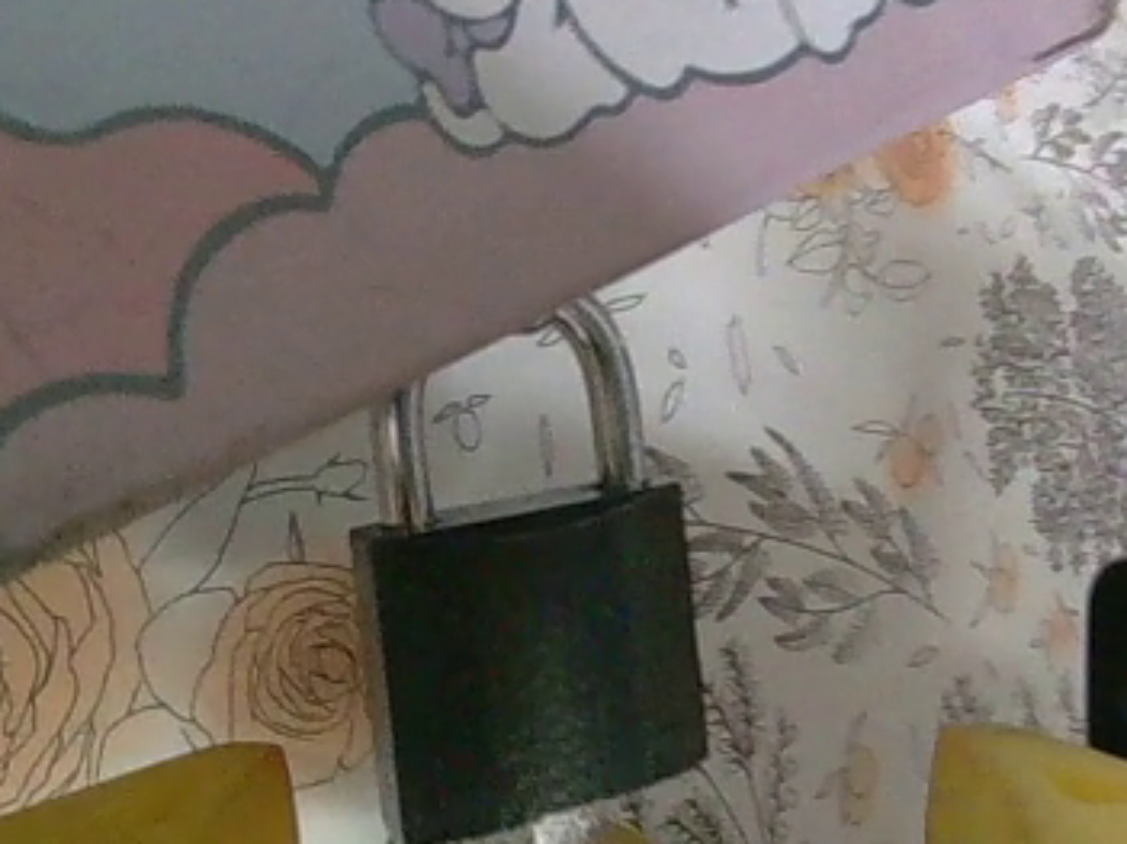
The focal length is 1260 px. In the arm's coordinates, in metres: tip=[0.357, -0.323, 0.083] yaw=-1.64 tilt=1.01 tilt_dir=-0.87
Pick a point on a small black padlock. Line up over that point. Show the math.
Small black padlock: at (531, 672)
Going straight down, the gripper lands at: (424, 768)
Gap right in the picture ≈ 0.006 m
Gap up in the picture ≈ 0.008 m
Picture right, in the arm's axes = (cos(yaw), sin(yaw)) = (cos(-1.64), sin(-1.64)) = (-0.069, -0.998)
Picture up, in the arm's axes = (-sin(yaw), cos(yaw)) = (0.998, -0.069)
Move = gap right * picture right + gap up * picture up = 0.006 * (-0.069, -0.998) + 0.008 * (0.998, -0.069) = (0.008, -0.007) m
New position = tip + move = (0.357, -0.323) + (0.008, -0.007) = (0.365, -0.330) m
Length of the move = sqrt(0.008^2 + (-0.007)^2) = 0.011 m
Lined up already (within 0.02 m)? 0.011 < 0.02, so yes
